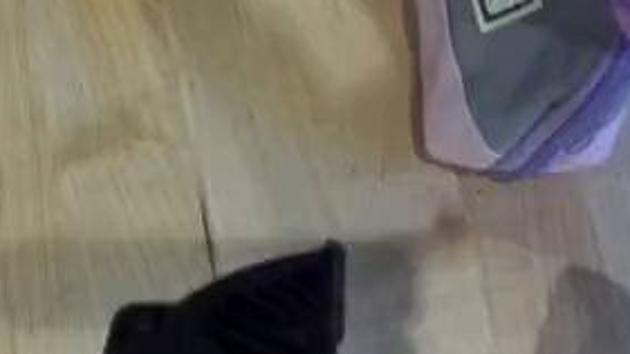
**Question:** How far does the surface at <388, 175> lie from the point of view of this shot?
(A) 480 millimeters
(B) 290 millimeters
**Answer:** (B) 290 millimeters

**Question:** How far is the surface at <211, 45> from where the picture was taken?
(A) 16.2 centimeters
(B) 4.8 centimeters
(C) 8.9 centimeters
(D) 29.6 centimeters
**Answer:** (D) 29.6 centimeters

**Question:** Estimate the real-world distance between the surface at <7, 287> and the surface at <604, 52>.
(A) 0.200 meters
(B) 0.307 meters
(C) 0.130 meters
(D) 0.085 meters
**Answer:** (A) 0.200 meters

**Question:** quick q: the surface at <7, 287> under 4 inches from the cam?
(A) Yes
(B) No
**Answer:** (B) No

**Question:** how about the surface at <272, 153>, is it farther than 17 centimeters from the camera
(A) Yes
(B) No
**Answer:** (A) Yes

